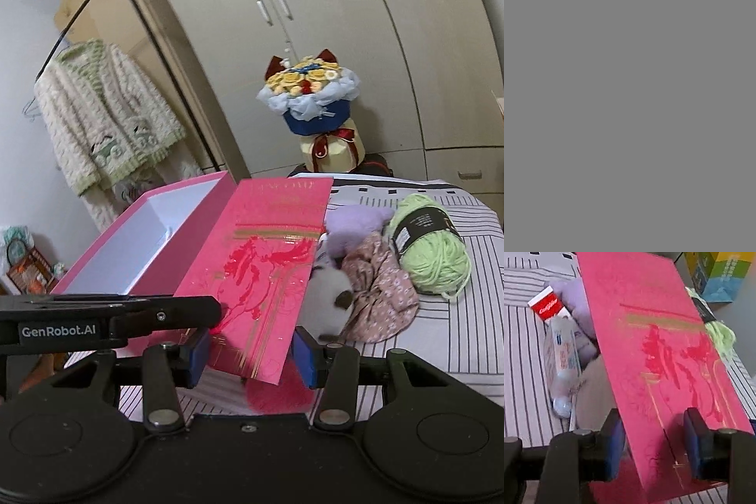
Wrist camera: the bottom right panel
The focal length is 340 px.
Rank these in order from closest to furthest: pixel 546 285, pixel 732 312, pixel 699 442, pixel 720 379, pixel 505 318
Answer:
1. pixel 699 442
2. pixel 720 379
3. pixel 505 318
4. pixel 546 285
5. pixel 732 312

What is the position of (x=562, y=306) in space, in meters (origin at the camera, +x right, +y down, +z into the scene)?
(-0.077, -0.080, 0.373)

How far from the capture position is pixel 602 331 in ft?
0.555

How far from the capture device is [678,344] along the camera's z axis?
0.187m

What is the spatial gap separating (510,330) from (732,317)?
0.669 metres

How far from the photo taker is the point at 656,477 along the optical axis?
5.52 inches

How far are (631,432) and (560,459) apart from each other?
5.8 centimetres

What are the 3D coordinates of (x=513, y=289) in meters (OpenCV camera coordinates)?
(-0.145, -0.105, 0.390)

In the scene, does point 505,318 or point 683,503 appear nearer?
point 683,503

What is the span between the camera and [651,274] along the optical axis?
210 millimetres

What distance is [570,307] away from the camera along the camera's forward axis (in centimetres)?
37.3

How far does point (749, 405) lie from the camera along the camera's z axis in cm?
40.3

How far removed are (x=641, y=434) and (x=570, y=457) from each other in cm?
6.0

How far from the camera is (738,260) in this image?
741mm

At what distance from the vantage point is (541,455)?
10.1 cm

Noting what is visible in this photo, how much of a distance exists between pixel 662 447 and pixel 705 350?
0.240ft

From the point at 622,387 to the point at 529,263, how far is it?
13.83 inches

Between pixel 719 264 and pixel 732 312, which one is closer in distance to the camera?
pixel 719 264

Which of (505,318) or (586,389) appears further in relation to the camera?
(505,318)

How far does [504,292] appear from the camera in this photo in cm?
38.3

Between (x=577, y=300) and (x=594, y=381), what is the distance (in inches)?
5.65

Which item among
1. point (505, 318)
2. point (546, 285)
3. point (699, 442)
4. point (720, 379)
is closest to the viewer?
point (699, 442)

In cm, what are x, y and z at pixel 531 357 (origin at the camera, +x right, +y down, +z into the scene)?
(-9.9, -1.9, 33.3)
